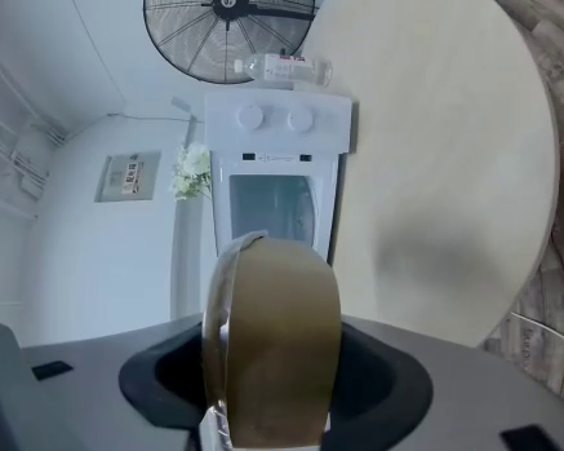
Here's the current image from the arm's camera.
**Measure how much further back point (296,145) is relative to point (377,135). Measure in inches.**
1.8 inches

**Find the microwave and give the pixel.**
(276,164)

